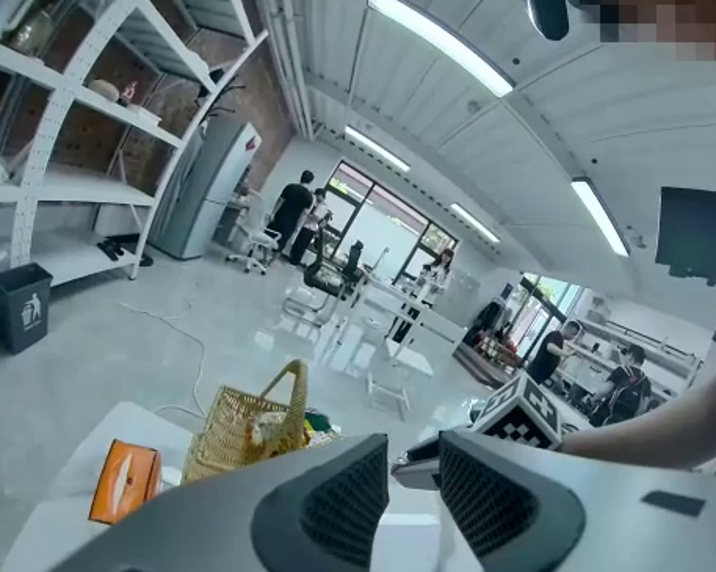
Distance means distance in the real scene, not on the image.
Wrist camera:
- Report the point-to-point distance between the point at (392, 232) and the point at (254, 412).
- 481 cm
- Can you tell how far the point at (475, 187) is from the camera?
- 345 cm
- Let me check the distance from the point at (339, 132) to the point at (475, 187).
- 286 cm
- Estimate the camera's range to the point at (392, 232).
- 490 cm
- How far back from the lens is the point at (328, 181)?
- 478 cm
